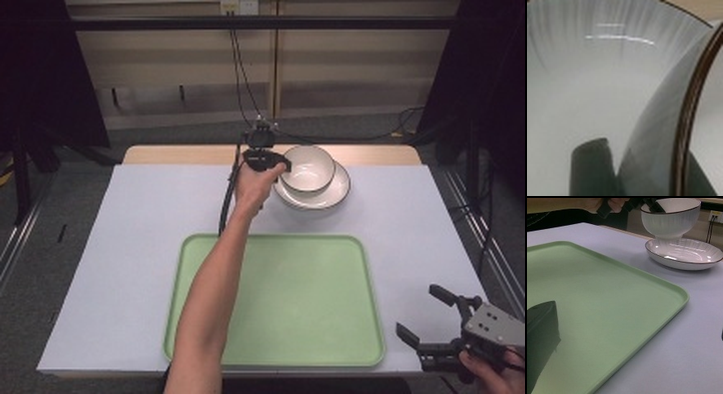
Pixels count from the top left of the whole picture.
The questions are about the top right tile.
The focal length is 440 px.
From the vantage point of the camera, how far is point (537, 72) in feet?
0.675

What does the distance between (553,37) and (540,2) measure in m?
0.018

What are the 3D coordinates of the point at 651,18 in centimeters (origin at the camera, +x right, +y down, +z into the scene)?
(1.3, -4.0, 23.4)

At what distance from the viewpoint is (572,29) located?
0.217m

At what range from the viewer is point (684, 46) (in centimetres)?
23.9

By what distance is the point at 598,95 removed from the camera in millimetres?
219

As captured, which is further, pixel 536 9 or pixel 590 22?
pixel 590 22

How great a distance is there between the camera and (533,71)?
0.670 feet

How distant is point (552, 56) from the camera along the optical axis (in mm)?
212

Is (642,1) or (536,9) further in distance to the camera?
(642,1)

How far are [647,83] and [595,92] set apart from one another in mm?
31

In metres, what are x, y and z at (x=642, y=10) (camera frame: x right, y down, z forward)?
(0.008, -0.044, 0.232)

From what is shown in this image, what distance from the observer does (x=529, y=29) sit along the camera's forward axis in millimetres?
202

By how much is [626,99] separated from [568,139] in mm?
41

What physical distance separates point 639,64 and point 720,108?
0.358 feet

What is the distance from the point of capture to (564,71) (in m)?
0.214
